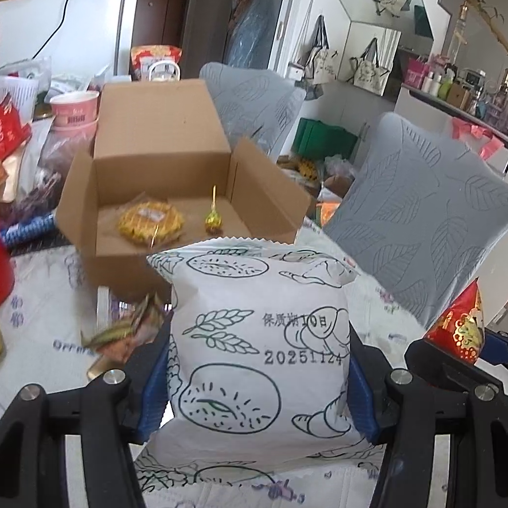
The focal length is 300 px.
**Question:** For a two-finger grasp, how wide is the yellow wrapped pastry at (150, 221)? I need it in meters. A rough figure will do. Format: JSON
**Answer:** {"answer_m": 0.09}

